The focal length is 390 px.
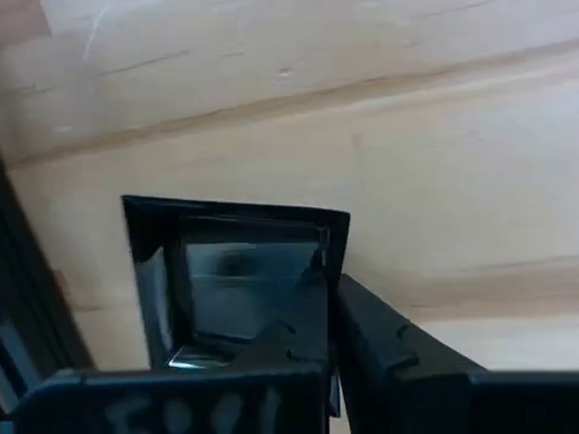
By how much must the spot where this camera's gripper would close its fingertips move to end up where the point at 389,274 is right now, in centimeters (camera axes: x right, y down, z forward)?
(1.8, -0.3, 0.8)

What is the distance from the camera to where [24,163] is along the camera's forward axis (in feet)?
0.418

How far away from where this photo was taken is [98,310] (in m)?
0.143

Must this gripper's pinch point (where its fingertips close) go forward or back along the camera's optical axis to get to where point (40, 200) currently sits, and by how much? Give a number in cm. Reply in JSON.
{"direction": "forward", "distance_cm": 2.2}

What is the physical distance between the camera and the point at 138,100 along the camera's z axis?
4.47 inches

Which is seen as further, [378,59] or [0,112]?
[0,112]

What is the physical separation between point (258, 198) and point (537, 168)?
2.99 inches

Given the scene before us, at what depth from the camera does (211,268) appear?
0.114m

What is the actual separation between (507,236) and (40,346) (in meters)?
0.152

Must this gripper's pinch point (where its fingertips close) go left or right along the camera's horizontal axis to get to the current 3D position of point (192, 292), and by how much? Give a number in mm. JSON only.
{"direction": "left", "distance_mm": 41}

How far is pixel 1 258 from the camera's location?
12.4 centimetres

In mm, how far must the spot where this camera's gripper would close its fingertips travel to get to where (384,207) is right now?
27

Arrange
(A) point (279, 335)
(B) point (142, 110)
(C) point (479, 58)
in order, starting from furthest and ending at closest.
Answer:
(B) point (142, 110), (C) point (479, 58), (A) point (279, 335)

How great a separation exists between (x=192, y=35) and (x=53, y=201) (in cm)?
7.3

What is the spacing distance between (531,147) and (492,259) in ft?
0.107

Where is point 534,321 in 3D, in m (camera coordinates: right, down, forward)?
(0.074, 0.031, 0.114)

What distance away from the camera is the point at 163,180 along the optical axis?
0.120 metres

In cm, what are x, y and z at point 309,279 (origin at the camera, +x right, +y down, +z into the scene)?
(0.5, 1.6, 10.2)

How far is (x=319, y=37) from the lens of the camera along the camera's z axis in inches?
3.90

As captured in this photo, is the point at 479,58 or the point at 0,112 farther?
the point at 0,112

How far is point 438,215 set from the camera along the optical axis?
10.9 centimetres

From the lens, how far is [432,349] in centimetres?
6.4

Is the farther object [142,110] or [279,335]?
[142,110]

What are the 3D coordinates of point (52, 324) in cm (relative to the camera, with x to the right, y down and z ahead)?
(-8.4, 3.8, 13.9)

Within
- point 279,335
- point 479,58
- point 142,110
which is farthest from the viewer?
point 142,110

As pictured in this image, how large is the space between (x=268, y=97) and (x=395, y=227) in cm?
5.1

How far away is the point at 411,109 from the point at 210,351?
0.091 m
